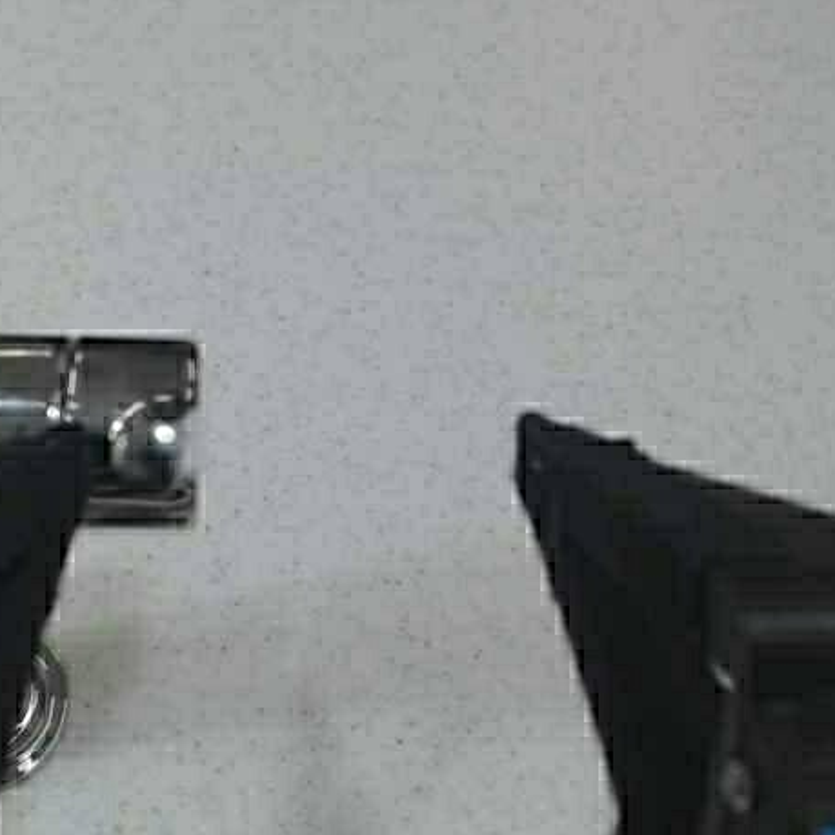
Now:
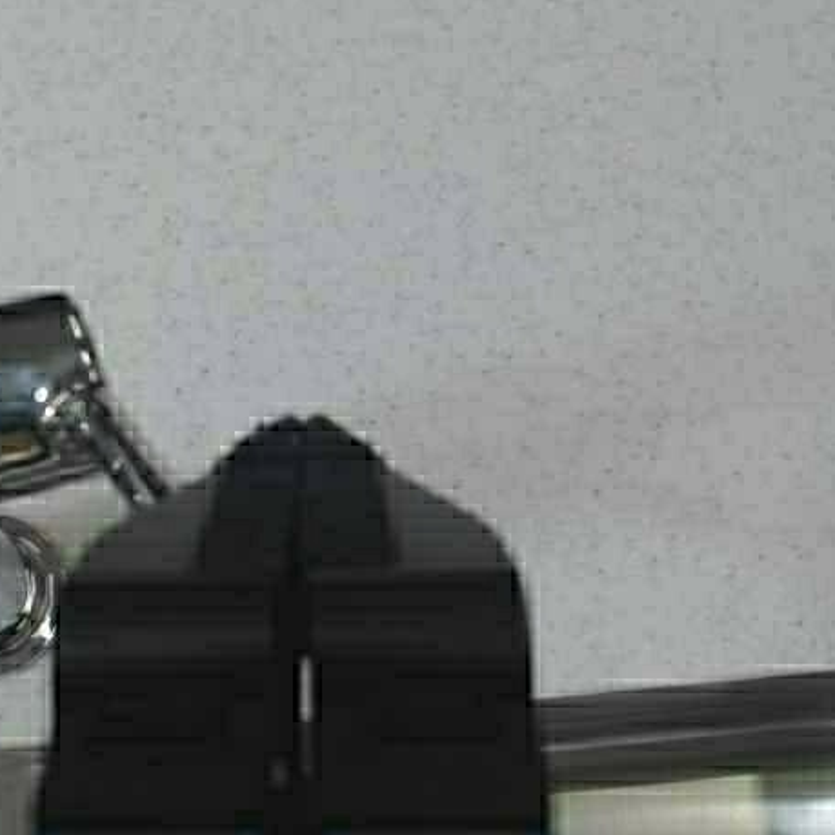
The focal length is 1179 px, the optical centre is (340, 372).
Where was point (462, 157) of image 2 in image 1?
[453, 337]
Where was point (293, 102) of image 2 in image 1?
[296, 271]
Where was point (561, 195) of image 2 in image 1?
[544, 381]
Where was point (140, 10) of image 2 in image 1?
[160, 175]
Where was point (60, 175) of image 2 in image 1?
[64, 312]
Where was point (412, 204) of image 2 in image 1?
[401, 375]
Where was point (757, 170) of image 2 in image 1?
[731, 377]
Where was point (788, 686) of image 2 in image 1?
out of view
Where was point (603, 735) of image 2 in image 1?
out of view
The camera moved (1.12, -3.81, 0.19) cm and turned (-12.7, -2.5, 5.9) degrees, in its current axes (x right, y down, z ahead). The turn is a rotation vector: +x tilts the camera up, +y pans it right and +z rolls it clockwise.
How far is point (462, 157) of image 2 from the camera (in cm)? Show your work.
In image 1: (453, 337)
Lens distortion: small
Corrected for the turn = (453, 337) rotated by (12.7, 2.5, -5.9) degrees = (492, 54)
Shift in y = 54 − 157 = -103 px
Pixels from centre = 54 − 372 = -318 px
Depth = (focal length × move down − pixels from centre × move ahead) / shift = (1179 × (-3.81) − (-318) × 0.19) / (-103) = (-4491.99 − (-60.42)) / (-103) = -4431.57 / (-103) = 43.0 cm
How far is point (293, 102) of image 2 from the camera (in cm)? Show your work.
In image 1: (296, 271)
Lens distortion: small
Corrected for the turn = (296, 271) rotated by (12.7, 2.5, -5.9) degrees = (322, 1)
Shift in y = 1 − 102 = -101 px
Pixels from centre = 1 − 372 = -371 px
Depth = (focal length × move down − pixels from centre × move ahead) / shift = (1179 × (-3.81) − (-371) × 0.19) / (-101) = (-4491.99 − (-70.49)) / (-101) = -4421.5 / (-101) = 43.8 cm
